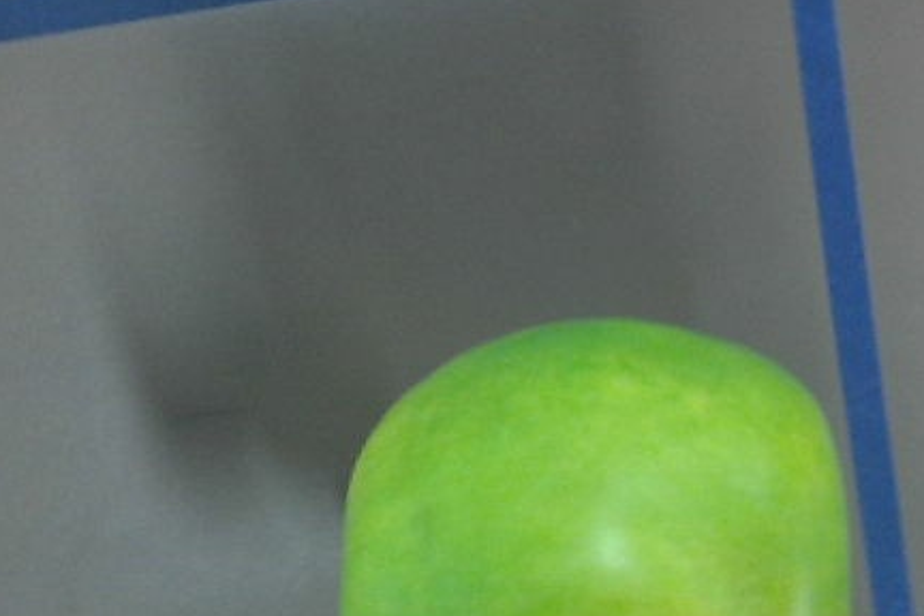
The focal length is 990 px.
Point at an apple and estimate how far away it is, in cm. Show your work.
Pixel: (597, 582)
Edge pixels: (345, 581), (848, 581)
Apparent span = 848 - 345 = 503 px
Real span: about 7.1 cm
Depth = focal length * real span / apparent span = 990 * 7.1 / 503 = 14.0 cm
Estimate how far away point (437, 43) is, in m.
0.204
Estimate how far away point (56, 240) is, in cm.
19.7
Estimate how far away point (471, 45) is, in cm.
20.5
